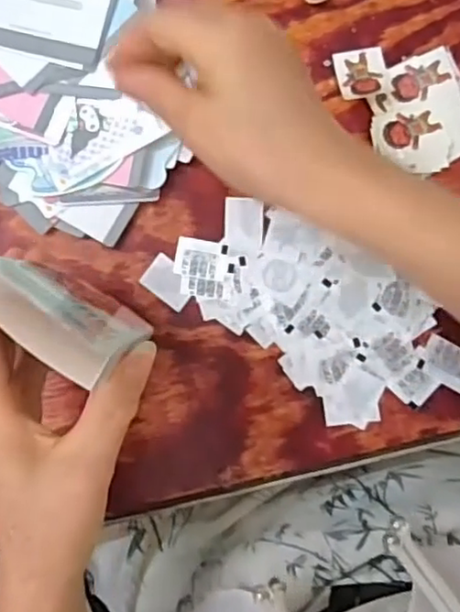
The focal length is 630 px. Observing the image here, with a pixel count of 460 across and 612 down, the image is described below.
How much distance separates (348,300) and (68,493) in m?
0.20

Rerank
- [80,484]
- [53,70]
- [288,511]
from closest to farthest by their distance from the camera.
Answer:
[80,484]
[53,70]
[288,511]

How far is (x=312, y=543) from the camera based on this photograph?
39.4 centimetres

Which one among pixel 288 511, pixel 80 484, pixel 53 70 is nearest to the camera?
pixel 80 484

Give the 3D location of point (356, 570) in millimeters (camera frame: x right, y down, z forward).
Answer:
(69, 146, 383)

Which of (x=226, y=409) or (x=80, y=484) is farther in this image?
(x=226, y=409)

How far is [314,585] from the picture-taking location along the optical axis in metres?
0.38

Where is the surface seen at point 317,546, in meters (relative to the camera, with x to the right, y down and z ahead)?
(0.049, 0.137, 0.391)

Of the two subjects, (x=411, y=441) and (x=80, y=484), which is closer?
(x=80, y=484)

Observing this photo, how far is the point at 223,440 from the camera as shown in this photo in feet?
1.31

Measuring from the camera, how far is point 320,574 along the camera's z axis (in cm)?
38.5

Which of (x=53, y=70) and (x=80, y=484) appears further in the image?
(x=53, y=70)

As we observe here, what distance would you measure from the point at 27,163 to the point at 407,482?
307 mm

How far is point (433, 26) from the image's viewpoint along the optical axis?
1.291 feet

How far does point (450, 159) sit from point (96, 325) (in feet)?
0.79

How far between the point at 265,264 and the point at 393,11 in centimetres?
18.0

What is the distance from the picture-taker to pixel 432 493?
0.40 metres

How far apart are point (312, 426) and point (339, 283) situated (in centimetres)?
8.8

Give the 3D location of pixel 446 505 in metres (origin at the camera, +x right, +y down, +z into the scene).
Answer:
(0.120, 0.110, 0.387)

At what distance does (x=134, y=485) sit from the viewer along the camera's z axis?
40.1 cm

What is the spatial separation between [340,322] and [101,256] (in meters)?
0.15

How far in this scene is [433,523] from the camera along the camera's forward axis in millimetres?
381

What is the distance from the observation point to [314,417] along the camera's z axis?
0.40 m
